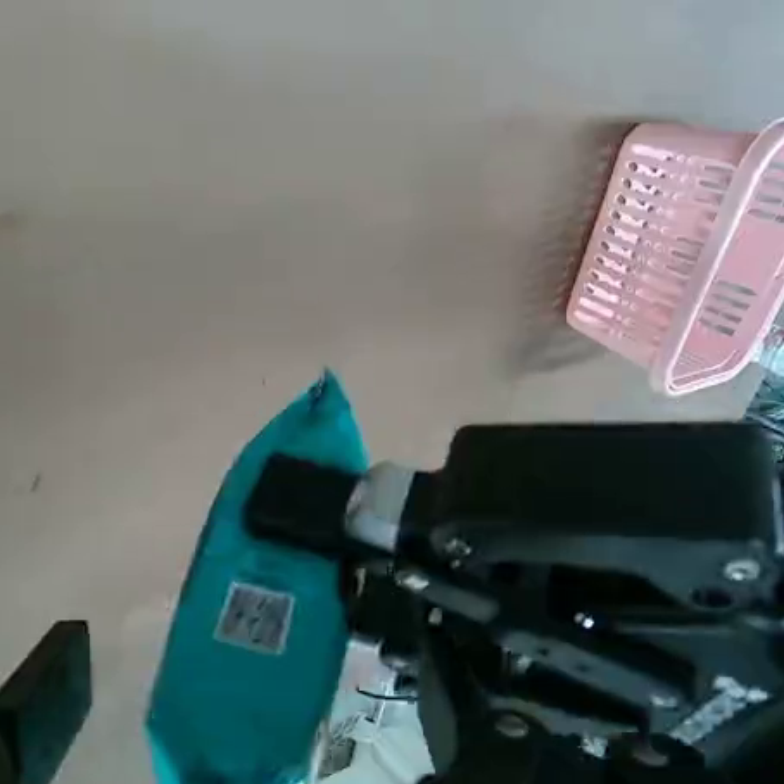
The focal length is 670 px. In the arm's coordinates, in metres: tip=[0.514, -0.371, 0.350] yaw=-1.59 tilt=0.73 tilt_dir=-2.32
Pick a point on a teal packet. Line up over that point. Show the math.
Teal packet: at (258, 639)
Where the gripper would land: (222, 593)
Offset right in the picture ≈ 0.003 m
Offset up in the picture ≈ -0.007 m
Picture right, in the arm's axes = (cos(yaw), sin(yaw)) = (cos(-1.59), sin(-1.59)) = (-0.019, -1.000)
Picture up, in the arm's axes = (-sin(yaw), cos(yaw)) = (1.000, -0.019)
Move = offset right × picture right + offset up × picture up = 0.003 × (-0.019, -1.000) + (-0.007) × (1.000, -0.019) = (-0.007, -0.003) m
Target = tip + move = (0.514, -0.371) + (-0.007, -0.003) = (0.507, -0.374) m
Distance to move = √((-0.007)² + (-0.003)²) = 0.008 m
Lined up before the move (within 0.02 m)? 0.008 < 0.02, so yes
